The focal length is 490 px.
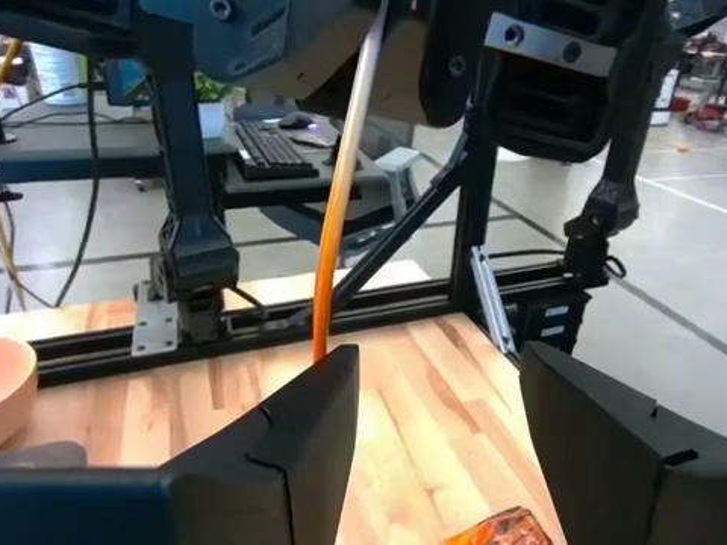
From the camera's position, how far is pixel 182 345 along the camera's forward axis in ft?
2.006

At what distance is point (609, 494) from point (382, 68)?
0.083m

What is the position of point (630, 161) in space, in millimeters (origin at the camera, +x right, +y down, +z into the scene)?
(388, -161, 684)

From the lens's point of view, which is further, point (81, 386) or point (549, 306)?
point (549, 306)

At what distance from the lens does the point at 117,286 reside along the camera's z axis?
2.425 metres

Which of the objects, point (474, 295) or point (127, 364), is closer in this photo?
point (127, 364)

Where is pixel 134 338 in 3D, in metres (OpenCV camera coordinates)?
(-0.279, 0.081, 0.617)

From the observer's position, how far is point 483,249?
687 millimetres

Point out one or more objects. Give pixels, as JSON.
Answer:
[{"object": "thin long strip", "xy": [340, 199]}]

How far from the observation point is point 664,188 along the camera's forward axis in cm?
399.9

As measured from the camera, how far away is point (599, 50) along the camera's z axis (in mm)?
148

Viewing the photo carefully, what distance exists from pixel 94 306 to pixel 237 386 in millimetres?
277

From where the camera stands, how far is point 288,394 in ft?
0.263

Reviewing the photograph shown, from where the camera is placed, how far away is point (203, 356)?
0.621 m

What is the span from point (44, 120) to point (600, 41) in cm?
125.0

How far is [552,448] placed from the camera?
8.7cm

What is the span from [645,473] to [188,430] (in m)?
0.524

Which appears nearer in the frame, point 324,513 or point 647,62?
point 324,513
